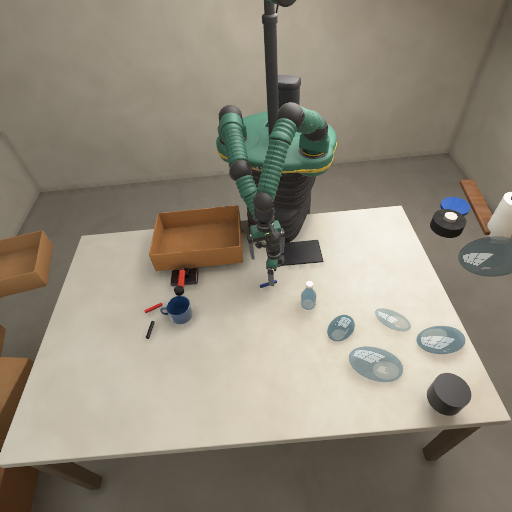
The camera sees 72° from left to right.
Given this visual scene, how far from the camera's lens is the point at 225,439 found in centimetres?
131.0

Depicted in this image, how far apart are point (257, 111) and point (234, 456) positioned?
2.68 metres

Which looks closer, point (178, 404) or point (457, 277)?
point (178, 404)

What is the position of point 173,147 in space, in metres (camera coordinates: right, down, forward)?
(-0.783, -1.030, 3.367)

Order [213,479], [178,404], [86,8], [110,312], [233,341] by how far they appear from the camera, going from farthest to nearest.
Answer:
[86,8] > [213,479] > [110,312] > [233,341] > [178,404]

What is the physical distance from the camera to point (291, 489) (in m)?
1.80

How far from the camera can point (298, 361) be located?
1.49 metres

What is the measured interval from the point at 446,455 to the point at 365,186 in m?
2.26

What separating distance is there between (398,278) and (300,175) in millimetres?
694

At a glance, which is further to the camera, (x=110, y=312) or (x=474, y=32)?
(x=474, y=32)

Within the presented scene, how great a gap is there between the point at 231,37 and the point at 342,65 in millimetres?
925

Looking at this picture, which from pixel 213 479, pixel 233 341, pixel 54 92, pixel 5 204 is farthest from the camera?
pixel 5 204

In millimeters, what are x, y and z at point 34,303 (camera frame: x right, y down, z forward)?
(-1688, 362, 2701)

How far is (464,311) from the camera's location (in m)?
2.40

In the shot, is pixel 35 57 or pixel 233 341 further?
pixel 35 57

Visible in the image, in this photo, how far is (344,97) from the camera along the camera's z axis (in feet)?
10.20

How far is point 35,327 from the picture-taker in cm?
255.6

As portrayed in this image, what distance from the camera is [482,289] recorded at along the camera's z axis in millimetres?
2502

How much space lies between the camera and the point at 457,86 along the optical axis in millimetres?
3097

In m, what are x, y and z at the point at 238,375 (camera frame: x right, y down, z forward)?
(-0.072, 0.495, 1.468)

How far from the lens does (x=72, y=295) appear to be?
1809 mm

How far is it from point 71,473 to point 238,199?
2.41 metres

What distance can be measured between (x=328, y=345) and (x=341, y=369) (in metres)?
0.12
